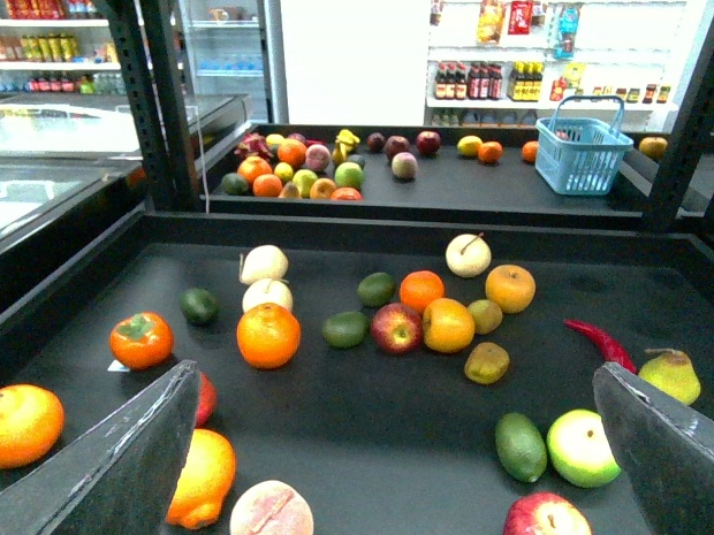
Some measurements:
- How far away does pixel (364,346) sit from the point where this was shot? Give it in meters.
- About 0.749 m.
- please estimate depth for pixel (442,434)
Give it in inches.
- Roughly 23.6 in.
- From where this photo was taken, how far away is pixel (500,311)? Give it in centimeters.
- About 79.0 cm.
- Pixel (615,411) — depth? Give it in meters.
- Maybe 0.094 m.
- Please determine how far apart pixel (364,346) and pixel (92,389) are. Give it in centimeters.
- I get 41.4 cm.
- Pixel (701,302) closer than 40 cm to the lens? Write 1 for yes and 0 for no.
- 0
